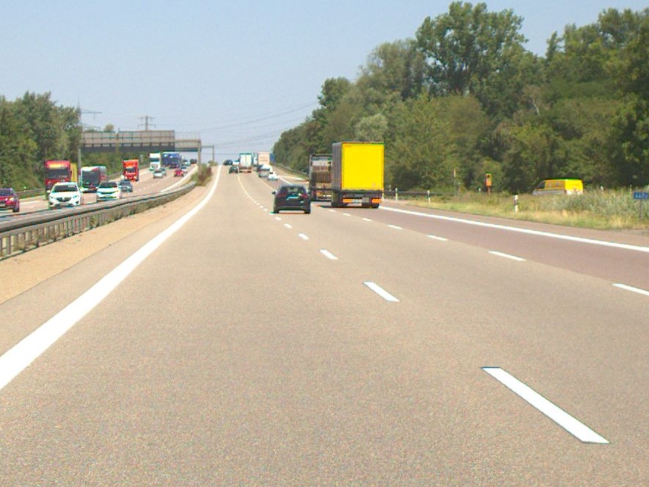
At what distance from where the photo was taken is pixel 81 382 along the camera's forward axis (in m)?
19.4

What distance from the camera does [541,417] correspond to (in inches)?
671

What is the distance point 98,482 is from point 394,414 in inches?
169

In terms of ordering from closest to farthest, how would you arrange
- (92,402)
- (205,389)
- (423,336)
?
(92,402) → (205,389) → (423,336)

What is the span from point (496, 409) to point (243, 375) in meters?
3.29

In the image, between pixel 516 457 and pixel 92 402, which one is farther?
pixel 92 402

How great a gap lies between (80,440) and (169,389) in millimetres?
3555

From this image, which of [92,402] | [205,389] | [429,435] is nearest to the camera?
[429,435]

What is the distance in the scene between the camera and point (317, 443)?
14964 millimetres

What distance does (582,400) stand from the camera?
18.3m

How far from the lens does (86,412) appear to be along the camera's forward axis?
16.9m

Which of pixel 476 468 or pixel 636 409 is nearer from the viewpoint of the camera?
pixel 476 468

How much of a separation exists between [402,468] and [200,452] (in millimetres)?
1367

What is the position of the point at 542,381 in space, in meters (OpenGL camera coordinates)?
(1.72, -1.08, -20.03)

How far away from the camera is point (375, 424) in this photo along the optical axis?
1626 centimetres

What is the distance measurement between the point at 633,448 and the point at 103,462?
10.5 feet

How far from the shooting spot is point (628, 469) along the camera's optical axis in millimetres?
13909

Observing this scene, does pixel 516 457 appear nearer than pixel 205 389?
Yes

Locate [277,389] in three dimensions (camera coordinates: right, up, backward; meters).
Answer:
(-0.35, -1.07, -18.82)

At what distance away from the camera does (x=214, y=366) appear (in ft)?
69.0

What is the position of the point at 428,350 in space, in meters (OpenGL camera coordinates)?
(0.96, -0.98, -23.47)

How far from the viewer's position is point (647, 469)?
13.9 meters

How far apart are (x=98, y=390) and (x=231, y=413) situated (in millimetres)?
1955
